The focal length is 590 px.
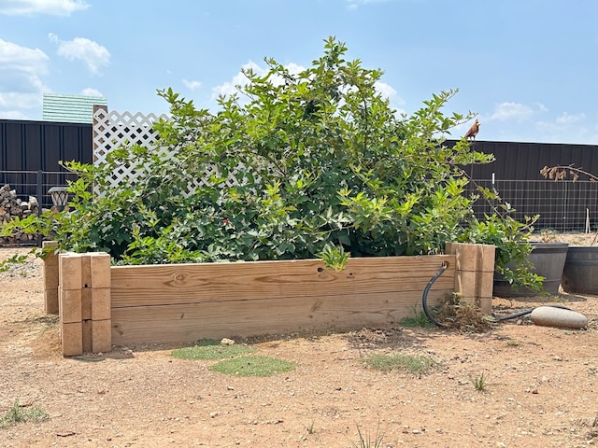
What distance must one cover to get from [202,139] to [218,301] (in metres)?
1.53

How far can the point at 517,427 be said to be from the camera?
2381mm

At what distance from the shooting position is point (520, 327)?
13.9ft

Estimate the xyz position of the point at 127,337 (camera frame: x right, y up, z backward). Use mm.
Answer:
(-1024, -678, -3520)

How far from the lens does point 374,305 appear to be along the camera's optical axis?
407cm

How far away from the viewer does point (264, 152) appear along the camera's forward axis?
15.0 feet

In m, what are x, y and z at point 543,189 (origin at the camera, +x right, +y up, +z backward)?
(6.87, 0.99, -16.58)

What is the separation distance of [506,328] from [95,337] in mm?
2767

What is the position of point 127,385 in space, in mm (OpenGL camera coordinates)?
(-827, -782, -2844)

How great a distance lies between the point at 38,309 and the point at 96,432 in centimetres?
296

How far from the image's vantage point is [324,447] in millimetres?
2129

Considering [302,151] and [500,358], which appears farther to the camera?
[302,151]

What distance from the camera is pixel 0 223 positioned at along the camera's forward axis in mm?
11453

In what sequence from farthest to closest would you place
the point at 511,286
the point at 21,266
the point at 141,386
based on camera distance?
the point at 21,266 → the point at 511,286 → the point at 141,386

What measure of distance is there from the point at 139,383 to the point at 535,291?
3972 mm

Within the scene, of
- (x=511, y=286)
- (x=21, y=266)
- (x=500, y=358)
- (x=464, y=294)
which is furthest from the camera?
(x=21, y=266)

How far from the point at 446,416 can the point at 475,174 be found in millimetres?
14394

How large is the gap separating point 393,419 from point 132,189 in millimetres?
2937

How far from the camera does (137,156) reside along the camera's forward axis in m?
4.76

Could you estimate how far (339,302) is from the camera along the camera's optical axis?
13.1ft

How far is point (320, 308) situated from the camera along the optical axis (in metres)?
3.93

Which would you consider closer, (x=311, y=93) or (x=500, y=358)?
(x=500, y=358)
